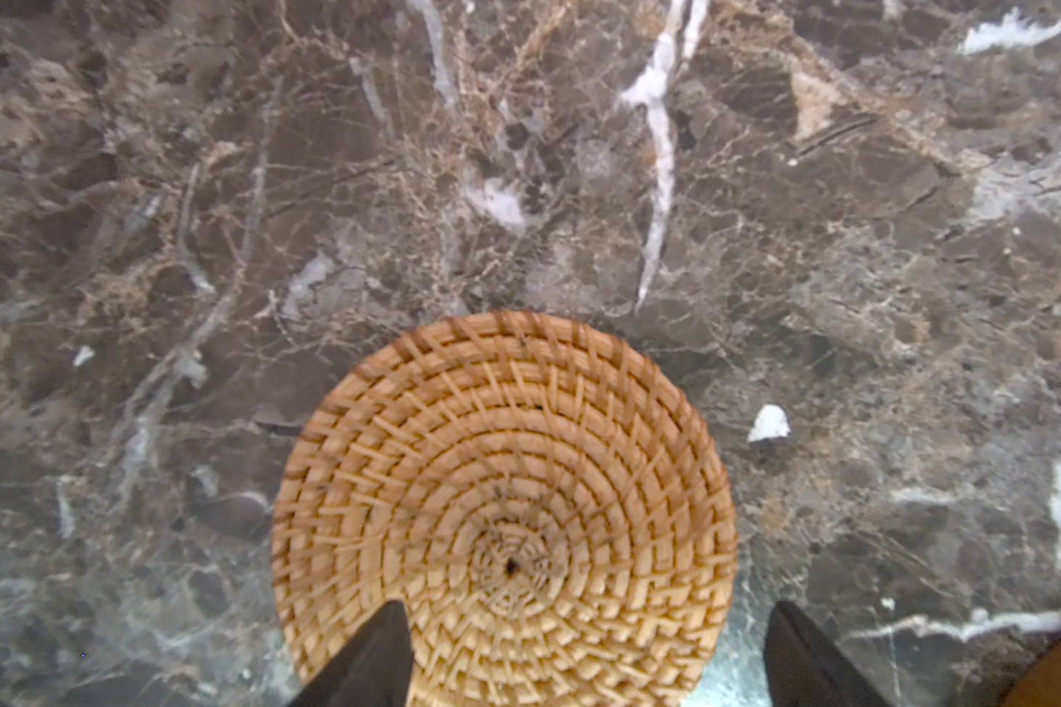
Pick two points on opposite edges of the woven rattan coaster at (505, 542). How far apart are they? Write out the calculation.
Physical span ≈ 10.7 cm
Edges: (271, 548), (738, 548)
Span in pixels = 738 - 271 = 467 px
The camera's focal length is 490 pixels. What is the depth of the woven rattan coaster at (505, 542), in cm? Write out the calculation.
Distance = focal length * physical span / span in pixels = 490 * 10.7 / 467 = 11.2 cm
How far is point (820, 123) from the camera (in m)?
0.119
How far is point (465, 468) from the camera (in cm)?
11.1
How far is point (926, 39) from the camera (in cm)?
12.1
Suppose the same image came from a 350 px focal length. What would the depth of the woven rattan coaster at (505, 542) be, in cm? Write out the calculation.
Distance = focal length * physical span / span in pixels = 350 * 10.7 / 467 = 8.0 cm
